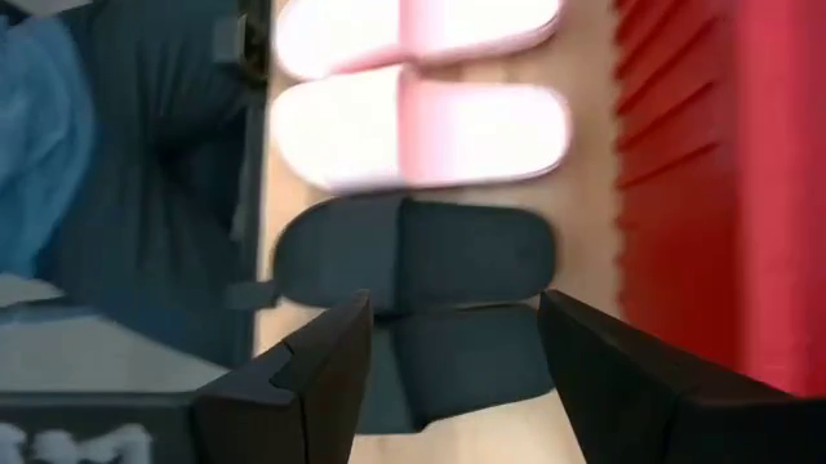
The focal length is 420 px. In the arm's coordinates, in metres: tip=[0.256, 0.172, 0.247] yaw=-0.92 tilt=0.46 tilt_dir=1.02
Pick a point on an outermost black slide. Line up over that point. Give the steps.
Outermost black slide: pixel (439, 355)
Spot straight below the gripper: (478, 276)
Error right in the picture ≈ -0.030 m
Error up in the picture ≈ -0.060 m
Picture right, in the arm's axes = (cos(yaw), sin(yaw)) = (cos(-0.92), sin(-0.92)) = (0.606, -0.796)
Picture up, in the arm's axes = (-sin(yaw), cos(yaw)) = (0.796, 0.606)
Move = error right × picture right + error up × picture up = -0.030 × (0.606, -0.796) + (-0.060) × (0.796, 0.606) = (-0.066, -0.012) m
Target = tip + move = (0.256, 0.172) + (-0.066, -0.012) = (0.190, 0.160) m
Length of the move = √((-0.066)² + (-0.012)²) = 0.067 m
Lined up before the move (within 0.02 m)? 0.067 ≥ 0.02, so no
